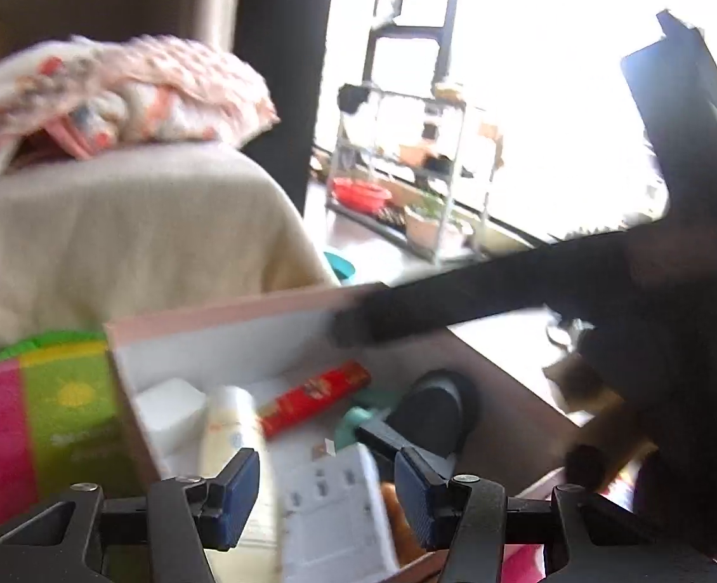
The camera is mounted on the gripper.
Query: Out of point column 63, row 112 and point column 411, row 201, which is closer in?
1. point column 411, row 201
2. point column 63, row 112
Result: 2
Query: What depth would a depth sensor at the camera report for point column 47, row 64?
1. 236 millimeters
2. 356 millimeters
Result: 2
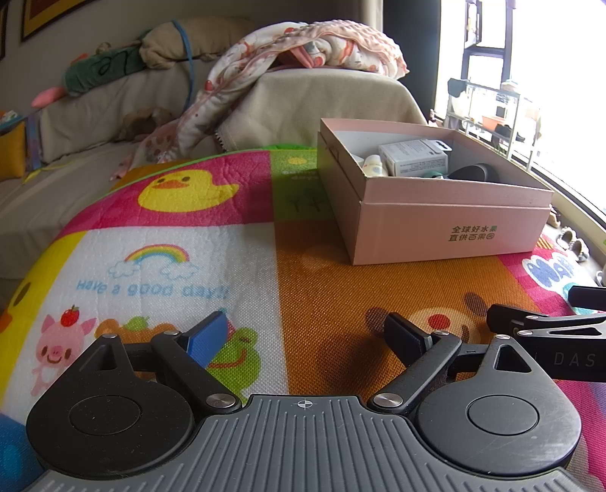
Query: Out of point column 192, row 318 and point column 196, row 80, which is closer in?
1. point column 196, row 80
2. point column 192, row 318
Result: 2
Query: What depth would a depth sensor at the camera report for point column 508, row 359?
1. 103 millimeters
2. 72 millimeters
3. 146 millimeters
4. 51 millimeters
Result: 2
